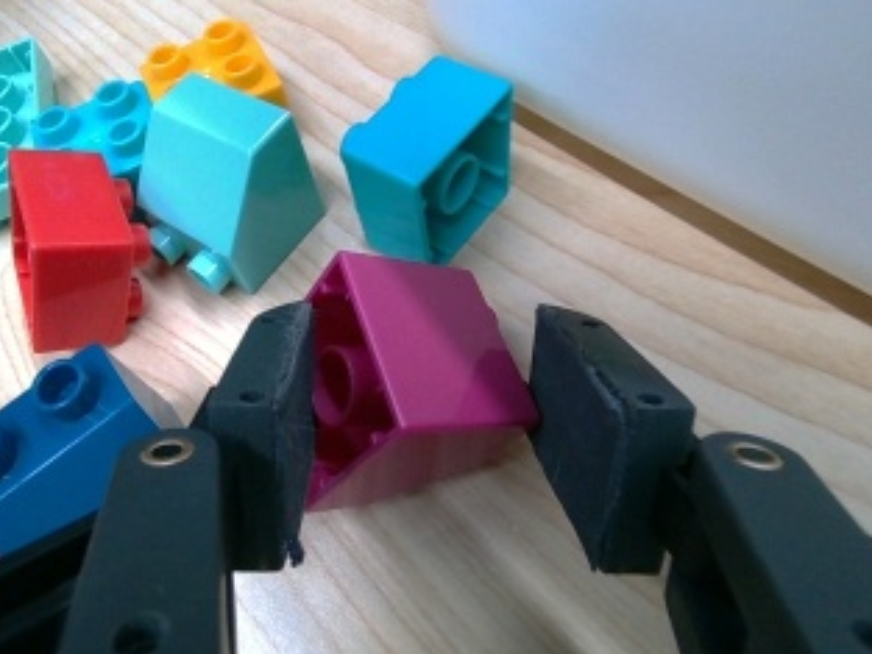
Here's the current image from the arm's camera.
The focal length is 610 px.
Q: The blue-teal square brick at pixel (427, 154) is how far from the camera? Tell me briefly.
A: Looks like 11.2 cm.
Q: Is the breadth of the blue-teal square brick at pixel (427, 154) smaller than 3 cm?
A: No
